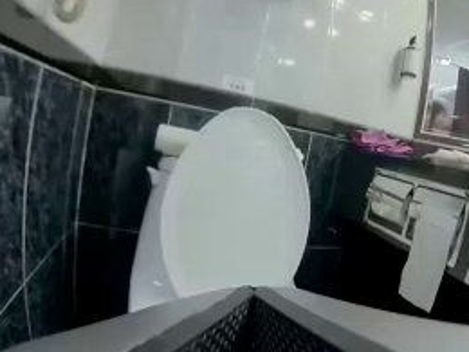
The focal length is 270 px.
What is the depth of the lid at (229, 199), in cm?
63.4
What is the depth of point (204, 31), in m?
0.773
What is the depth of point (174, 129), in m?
0.725
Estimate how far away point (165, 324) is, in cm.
7.7
